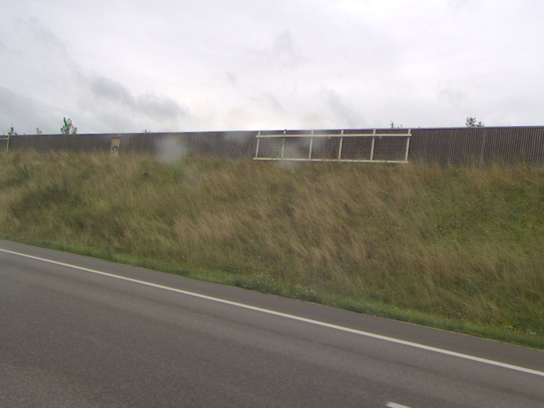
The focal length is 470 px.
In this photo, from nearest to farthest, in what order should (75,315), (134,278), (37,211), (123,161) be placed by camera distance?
1. (75,315)
2. (134,278)
3. (37,211)
4. (123,161)

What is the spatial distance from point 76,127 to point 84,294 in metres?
40.1

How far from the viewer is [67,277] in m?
12.1

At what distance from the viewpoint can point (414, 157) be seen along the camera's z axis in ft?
83.3

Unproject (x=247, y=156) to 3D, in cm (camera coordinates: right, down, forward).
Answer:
(-149, -287, 3055)

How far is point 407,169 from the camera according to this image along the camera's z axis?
23.8 metres

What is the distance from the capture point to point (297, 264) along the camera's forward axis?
739 inches

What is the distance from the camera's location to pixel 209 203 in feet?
88.0

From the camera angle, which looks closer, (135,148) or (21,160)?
(135,148)

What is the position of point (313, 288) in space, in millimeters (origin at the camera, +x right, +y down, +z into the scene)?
(1526, 2942, 16945)

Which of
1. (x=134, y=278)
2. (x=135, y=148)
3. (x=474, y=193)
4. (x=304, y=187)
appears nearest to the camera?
(x=134, y=278)

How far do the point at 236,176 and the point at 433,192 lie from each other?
39.2 ft

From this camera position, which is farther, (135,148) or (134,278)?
(135,148)

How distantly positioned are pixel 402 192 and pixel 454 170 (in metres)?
2.79

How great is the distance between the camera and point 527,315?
13490 millimetres

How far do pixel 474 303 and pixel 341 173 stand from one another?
41.0ft

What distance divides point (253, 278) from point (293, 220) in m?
6.53

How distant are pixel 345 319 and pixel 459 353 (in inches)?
122

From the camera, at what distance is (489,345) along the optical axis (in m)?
9.41

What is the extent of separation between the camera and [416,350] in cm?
808

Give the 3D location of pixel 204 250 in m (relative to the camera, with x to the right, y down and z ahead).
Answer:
(-2.98, 2.04, 21.43)

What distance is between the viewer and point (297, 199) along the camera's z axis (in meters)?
23.9

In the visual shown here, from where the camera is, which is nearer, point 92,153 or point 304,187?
point 304,187
